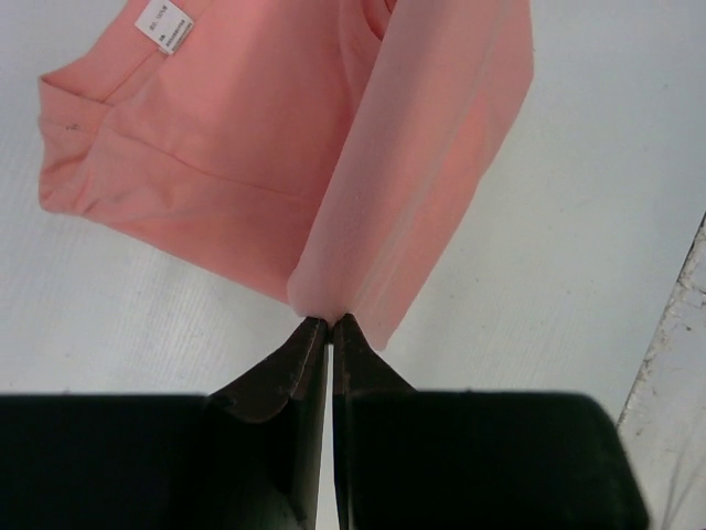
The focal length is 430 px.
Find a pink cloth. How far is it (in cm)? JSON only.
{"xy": [302, 154], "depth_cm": 29.8}
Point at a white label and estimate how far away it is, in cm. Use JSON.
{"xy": [162, 21], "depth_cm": 25.7}
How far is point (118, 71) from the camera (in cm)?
25.9
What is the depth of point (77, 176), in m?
0.261
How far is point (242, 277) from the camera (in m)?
0.300
